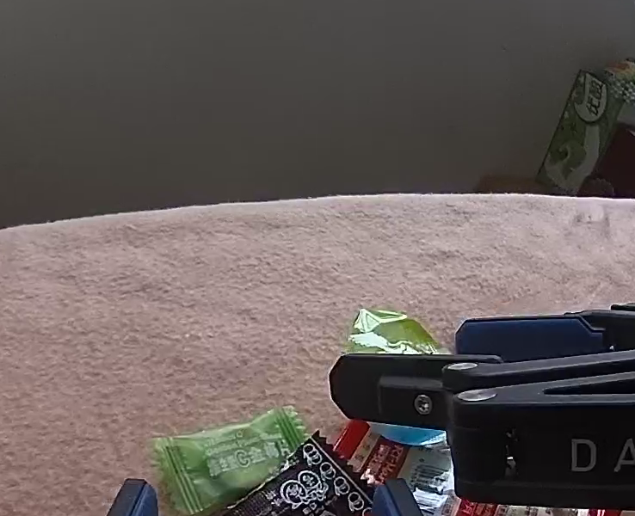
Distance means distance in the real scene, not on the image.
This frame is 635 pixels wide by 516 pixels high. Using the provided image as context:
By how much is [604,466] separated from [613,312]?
10.8 cm

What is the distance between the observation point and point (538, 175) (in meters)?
0.982

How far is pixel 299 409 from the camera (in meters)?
0.168

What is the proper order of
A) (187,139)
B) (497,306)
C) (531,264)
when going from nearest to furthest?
1. (497,306)
2. (531,264)
3. (187,139)

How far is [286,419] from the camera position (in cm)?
16.2

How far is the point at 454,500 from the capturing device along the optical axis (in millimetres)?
141

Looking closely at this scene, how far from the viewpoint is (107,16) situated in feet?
1.806

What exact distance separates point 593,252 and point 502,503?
258 mm

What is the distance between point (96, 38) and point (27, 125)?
143 millimetres

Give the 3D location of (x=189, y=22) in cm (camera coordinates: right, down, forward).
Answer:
(-14.7, -29.5, 59.4)

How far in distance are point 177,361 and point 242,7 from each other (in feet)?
1.835

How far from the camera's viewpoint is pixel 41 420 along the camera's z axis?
0.144m

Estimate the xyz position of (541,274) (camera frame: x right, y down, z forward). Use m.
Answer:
(0.118, 0.005, 0.263)

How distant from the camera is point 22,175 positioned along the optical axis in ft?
2.048

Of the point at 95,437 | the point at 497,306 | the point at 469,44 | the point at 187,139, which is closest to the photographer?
the point at 95,437

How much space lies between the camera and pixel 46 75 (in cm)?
56.1

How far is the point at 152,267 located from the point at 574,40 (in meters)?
0.884

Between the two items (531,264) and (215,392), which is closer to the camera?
(215,392)

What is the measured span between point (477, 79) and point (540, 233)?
585mm

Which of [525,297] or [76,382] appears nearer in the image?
[76,382]

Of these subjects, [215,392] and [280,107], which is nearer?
[215,392]

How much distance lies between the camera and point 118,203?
0.710 meters

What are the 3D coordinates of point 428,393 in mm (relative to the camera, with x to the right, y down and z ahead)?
(27, 32, 123)
